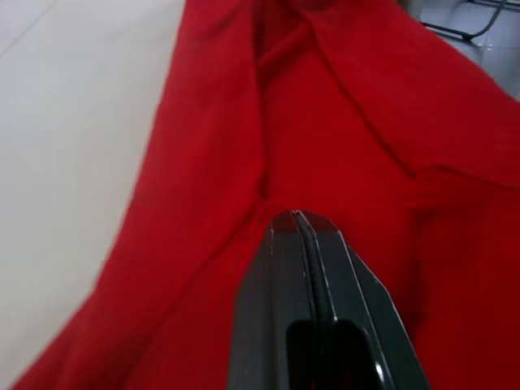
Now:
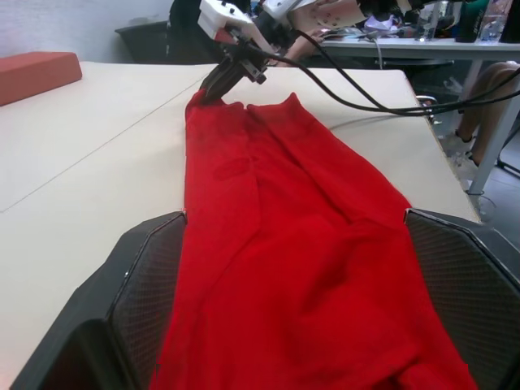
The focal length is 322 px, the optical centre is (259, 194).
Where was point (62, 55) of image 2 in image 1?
out of view
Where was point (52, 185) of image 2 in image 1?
out of view
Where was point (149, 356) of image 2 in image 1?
on the gripper
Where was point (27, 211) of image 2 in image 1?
out of view
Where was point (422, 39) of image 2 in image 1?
out of view
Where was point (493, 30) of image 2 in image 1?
out of view
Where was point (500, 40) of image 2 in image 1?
out of view
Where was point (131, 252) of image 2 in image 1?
on the gripper
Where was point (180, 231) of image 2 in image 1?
on the gripper
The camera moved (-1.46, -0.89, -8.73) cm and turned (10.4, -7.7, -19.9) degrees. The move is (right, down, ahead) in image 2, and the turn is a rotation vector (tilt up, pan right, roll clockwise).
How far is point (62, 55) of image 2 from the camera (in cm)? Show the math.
Match in image 1: out of view, so can't triangulate
Estimated depth: about 60.8 cm
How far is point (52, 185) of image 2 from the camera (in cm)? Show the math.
Match in image 1: out of view, so can't triangulate
Estimated depth: about 31.8 cm
